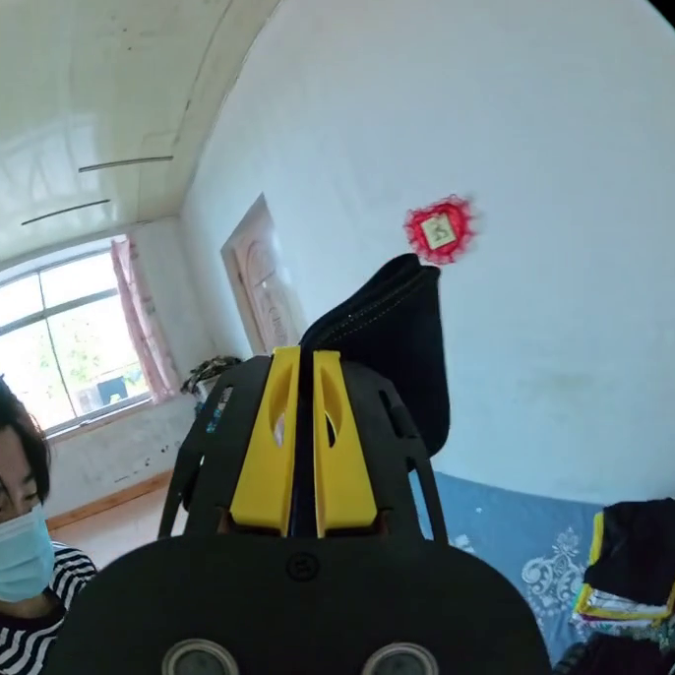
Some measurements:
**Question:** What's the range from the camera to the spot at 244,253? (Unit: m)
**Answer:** Approx. 2.392 m

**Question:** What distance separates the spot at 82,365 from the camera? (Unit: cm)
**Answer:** Approx. 265.2 cm

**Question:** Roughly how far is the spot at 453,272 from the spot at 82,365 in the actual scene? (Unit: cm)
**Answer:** Approx. 413.7 cm

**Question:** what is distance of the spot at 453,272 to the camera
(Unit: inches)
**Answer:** Approx. 39.4 in

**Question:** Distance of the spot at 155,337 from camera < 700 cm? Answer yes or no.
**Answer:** Yes

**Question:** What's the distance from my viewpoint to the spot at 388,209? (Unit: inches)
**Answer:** Approx. 44.0 in

